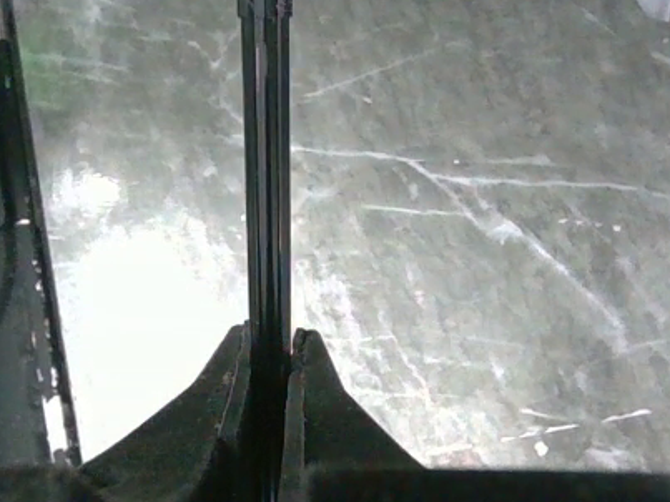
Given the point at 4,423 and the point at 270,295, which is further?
the point at 4,423

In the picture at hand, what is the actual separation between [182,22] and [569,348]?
0.964 ft

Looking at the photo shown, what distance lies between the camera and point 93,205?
1.388 feet

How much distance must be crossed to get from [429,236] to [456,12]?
0.133 m

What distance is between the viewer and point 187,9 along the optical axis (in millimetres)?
432

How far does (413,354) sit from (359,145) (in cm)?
12.3

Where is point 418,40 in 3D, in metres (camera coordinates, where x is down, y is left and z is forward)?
(-0.123, -0.048, 0.423)

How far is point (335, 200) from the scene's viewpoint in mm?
416

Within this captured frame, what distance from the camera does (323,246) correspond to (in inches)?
16.28

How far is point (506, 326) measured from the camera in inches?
15.90

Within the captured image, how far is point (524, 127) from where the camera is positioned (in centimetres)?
41.4

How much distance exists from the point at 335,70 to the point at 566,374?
21.6 cm

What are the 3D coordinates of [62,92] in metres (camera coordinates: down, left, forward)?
(-0.097, 0.166, 0.432)

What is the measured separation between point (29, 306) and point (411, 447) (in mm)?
236

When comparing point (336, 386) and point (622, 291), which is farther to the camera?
point (622, 291)

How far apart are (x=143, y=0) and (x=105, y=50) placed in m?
0.038

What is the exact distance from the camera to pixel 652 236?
40.5 cm

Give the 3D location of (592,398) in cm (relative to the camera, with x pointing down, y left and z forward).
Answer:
(8.0, -14.0, 39.8)

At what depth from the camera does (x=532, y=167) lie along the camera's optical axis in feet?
1.351

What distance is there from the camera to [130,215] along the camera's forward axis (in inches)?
16.59

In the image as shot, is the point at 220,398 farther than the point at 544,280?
No
